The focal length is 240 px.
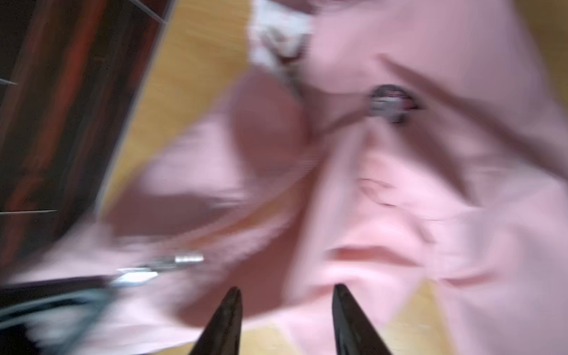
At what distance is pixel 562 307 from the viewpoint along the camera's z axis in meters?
0.195

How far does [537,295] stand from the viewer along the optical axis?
201 mm

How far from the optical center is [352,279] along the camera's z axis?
0.276 metres

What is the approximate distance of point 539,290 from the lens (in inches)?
7.89

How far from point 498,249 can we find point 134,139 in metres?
0.574

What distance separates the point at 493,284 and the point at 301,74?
0.268 meters

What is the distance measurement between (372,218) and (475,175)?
108 mm

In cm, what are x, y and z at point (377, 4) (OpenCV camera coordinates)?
(8.7, -15.1, 21.2)

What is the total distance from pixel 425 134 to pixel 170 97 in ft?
1.415

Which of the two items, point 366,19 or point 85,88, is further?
point 85,88

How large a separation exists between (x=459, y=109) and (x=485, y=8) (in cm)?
7.5

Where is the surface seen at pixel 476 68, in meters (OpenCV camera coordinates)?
(0.163, -0.087, 0.197)

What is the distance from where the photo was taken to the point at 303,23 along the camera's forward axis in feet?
0.908

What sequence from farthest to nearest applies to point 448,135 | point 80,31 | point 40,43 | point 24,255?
point 24,255 → point 80,31 → point 40,43 → point 448,135

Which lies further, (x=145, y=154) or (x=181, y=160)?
(x=145, y=154)

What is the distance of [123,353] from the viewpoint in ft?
0.490

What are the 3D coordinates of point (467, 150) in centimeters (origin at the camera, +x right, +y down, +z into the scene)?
(14.3, -2.0, 18.5)

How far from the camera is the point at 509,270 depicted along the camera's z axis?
0.683ft

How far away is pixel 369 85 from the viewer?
0.246m

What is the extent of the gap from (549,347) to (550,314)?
0.96 inches

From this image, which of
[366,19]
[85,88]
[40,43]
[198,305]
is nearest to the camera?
[198,305]

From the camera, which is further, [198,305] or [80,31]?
[80,31]

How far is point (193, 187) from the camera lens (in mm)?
158
